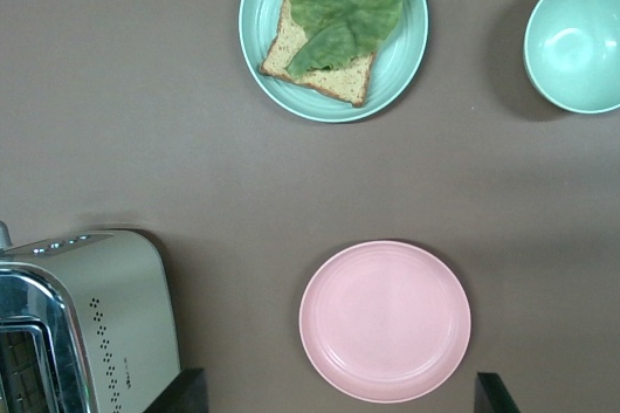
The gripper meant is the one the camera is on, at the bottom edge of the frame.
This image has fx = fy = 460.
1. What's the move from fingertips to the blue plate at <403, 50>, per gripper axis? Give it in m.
That's 0.044 m to the right, 0.221 m up and 0.344 m forward.
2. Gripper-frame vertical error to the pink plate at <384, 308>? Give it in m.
For the arm to point straight at the pink plate at <384, 308>, its up/down shift in the gripper frame is 0.070 m down.
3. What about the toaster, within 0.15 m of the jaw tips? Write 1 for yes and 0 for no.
0
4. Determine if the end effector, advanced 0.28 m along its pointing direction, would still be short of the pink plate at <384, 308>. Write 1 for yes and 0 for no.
1
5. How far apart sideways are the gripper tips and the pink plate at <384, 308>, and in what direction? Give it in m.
Estimate: 0.026 m to the right.
